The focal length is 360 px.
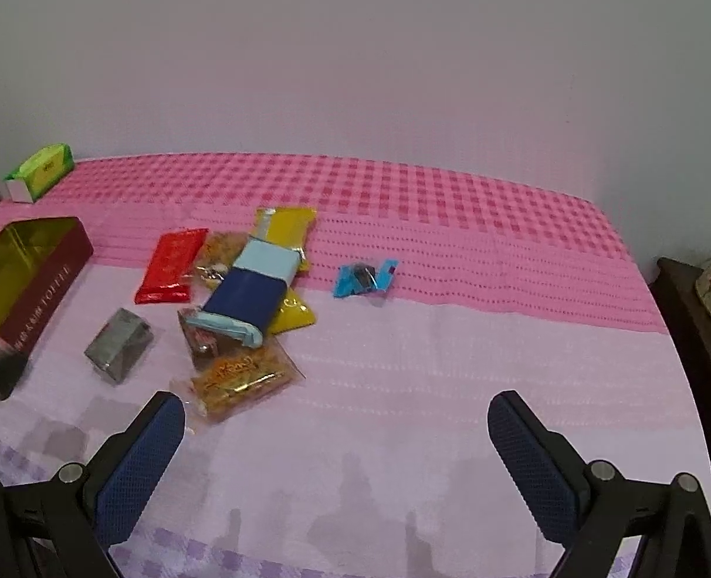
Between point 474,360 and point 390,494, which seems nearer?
point 390,494

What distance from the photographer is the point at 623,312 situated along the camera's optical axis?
34.6 cm

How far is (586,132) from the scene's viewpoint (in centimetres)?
45.2

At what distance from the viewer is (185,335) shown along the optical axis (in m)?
0.264

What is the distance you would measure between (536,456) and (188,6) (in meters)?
0.636

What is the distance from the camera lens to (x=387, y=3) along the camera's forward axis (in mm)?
377

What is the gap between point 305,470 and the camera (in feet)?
0.736

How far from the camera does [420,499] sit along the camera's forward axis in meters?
0.213

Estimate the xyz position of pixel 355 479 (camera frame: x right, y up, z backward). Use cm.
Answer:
(0.1, -12.9, -22.2)

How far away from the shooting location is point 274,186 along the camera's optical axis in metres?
0.482

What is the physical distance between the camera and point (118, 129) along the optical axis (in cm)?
53.6

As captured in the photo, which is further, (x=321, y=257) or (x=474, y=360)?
(x=321, y=257)

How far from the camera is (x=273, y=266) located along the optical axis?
1.047 ft

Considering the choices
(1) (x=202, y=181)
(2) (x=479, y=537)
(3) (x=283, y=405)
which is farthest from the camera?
(1) (x=202, y=181)

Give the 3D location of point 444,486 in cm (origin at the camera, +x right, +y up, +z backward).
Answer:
(6.4, -13.7, -22.0)

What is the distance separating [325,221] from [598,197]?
48.5 cm

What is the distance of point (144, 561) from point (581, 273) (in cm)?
52.1

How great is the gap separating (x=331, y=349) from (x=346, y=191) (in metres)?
0.253

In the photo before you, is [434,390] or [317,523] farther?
[434,390]

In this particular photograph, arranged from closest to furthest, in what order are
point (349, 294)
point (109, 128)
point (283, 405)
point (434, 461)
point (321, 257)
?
point (434, 461), point (283, 405), point (349, 294), point (321, 257), point (109, 128)

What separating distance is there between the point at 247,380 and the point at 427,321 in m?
0.166

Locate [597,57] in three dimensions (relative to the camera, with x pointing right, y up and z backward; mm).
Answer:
(367, 342, -365)

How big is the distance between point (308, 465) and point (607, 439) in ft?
0.830
